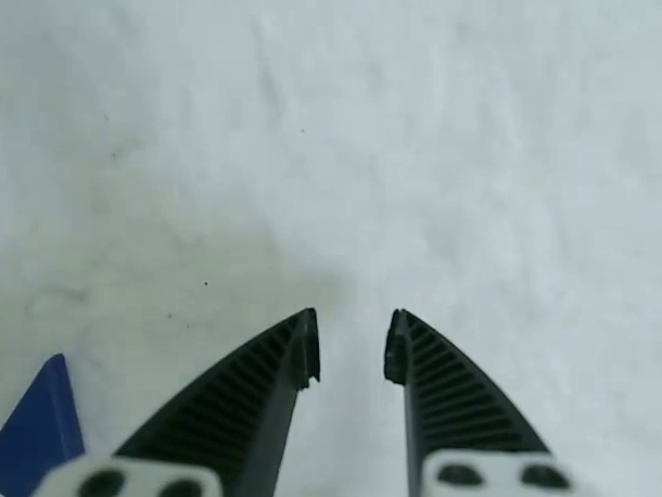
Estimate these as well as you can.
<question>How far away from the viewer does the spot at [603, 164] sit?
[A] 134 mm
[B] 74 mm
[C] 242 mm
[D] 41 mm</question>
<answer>A</answer>
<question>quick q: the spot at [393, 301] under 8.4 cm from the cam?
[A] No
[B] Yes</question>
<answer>A</answer>
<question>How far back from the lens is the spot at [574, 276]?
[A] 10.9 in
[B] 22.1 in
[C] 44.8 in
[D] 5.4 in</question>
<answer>D</answer>
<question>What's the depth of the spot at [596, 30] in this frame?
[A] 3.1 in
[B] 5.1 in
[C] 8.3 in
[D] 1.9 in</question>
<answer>B</answer>
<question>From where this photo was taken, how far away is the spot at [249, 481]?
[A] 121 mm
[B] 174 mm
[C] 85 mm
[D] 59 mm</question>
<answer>C</answer>
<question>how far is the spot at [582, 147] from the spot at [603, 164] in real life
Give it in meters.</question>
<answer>0.008 m</answer>
